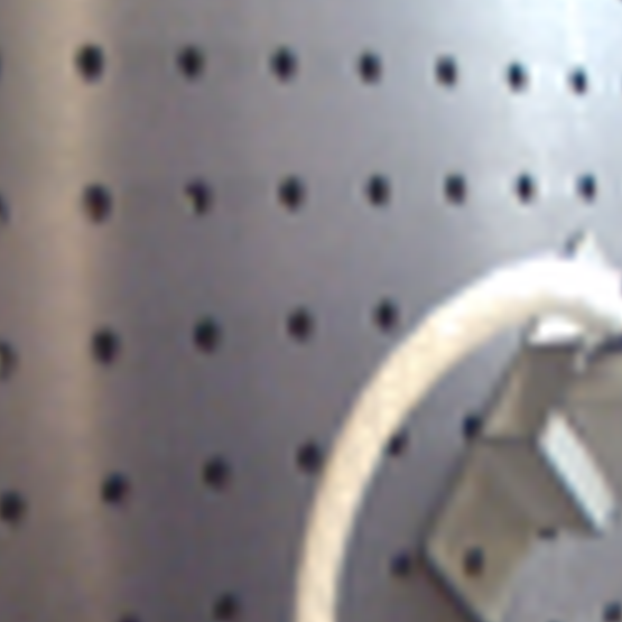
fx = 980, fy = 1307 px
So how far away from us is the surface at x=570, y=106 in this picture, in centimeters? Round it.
In camera coordinates, the surface at x=570, y=106 has a depth of 28 cm.
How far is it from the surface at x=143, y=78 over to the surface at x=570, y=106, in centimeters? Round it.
The straight-line distance between the surface at x=143, y=78 and the surface at x=570, y=106 is 13 cm.
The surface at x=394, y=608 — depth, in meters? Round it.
Relative to the camera, the surface at x=394, y=608 sits at a depth of 0.25 m.
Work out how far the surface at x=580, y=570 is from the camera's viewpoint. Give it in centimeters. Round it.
The camera sees the surface at x=580, y=570 at a depth of 28 cm.
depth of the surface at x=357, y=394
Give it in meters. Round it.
From the lens, the surface at x=357, y=394 is about 0.24 m away.
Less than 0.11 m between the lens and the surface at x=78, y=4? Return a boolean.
False
